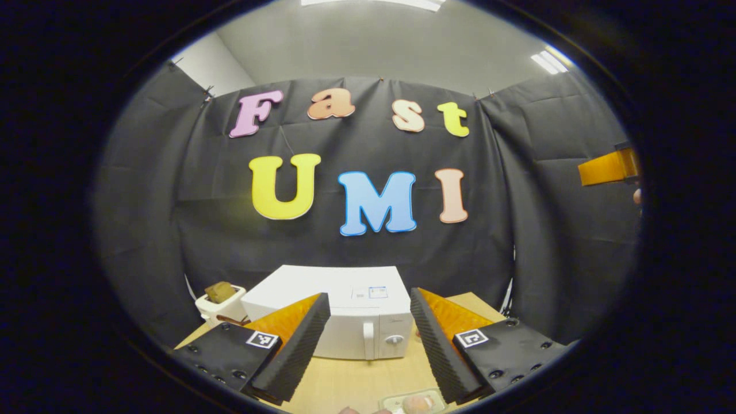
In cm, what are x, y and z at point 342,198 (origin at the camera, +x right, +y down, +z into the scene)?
(-11.6, -6.6, 81.9)

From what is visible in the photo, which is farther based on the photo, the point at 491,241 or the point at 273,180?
the point at 491,241

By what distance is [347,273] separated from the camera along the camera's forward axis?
1.890 ft

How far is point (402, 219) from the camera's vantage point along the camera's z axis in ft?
2.84

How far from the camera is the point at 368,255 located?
0.83 metres

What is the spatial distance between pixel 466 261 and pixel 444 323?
969 mm

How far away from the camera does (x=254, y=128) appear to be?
2.531 ft

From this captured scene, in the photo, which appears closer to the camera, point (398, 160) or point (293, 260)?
point (293, 260)

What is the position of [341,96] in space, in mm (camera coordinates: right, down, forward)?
(-151, -751, 860)

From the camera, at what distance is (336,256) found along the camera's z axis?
802 millimetres

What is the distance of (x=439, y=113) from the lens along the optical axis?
94.6cm

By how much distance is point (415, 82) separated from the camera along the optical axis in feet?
3.14

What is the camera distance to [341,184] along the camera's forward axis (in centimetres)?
82.1

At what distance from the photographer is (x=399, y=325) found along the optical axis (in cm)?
33.0

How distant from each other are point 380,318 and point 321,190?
0.65 meters

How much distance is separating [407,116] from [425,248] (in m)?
0.83

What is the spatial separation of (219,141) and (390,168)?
3.256 ft

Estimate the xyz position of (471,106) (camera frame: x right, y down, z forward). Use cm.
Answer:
(77.7, -88.8, 100.0)

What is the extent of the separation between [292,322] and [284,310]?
1.7 cm

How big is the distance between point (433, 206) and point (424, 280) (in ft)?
1.44
